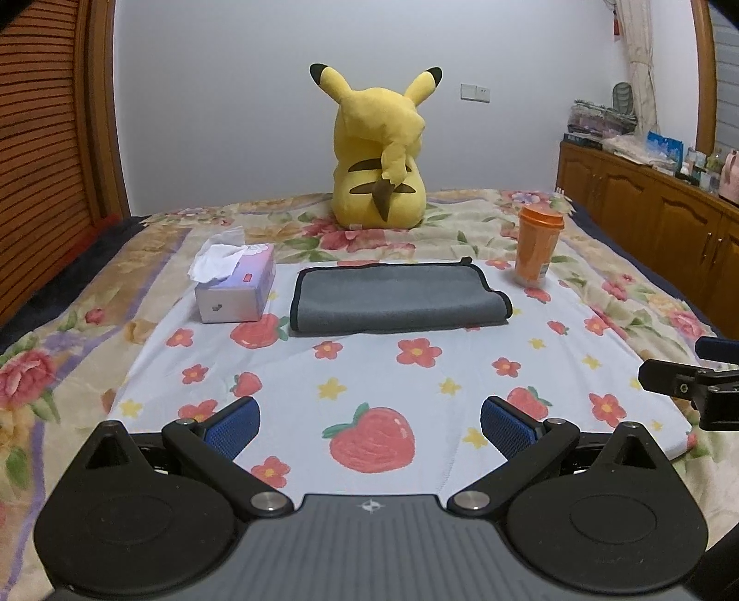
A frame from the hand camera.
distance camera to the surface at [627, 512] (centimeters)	4.5
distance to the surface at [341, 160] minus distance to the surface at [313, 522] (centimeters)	71.2
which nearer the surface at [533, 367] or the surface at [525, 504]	surface at [525, 504]
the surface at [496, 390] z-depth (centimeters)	33.8
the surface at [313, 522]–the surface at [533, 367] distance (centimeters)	37.2
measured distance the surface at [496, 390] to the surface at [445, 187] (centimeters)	161.3
